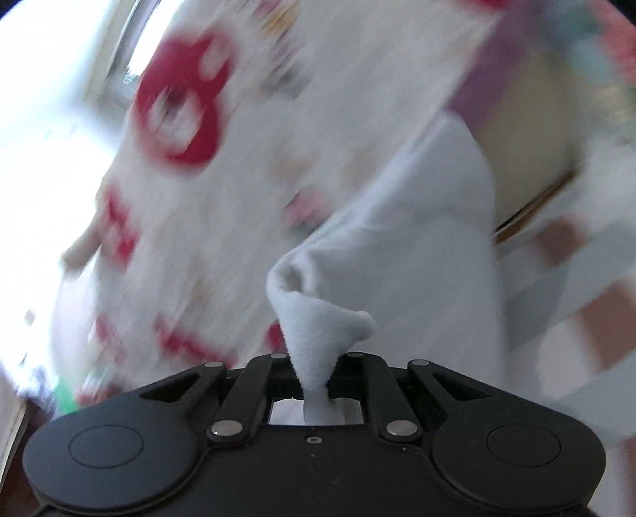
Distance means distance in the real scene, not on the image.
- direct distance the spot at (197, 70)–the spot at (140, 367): 102.8 cm.
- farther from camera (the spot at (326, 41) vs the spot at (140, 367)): The spot at (140, 367).
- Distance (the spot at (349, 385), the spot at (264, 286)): 42.7 cm.
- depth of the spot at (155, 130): 38.7 cm.
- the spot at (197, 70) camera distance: 31.2 cm.
